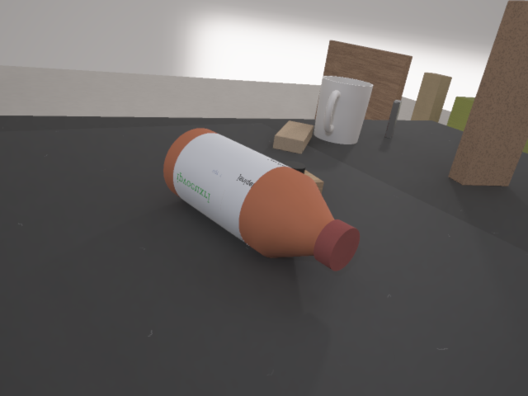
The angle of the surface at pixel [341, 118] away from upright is 3°.
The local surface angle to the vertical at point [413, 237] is 90°.
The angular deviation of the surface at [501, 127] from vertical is 0°.
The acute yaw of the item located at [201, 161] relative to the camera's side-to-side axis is 47°.
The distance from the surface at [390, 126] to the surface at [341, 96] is 5.6 inches.
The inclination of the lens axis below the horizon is 24°.
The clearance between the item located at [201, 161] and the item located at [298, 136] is 6.7 inches.
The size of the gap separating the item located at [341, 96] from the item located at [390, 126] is 2.5 inches.
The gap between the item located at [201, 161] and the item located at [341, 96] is 9.7 inches.
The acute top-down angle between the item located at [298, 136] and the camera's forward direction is 11°.
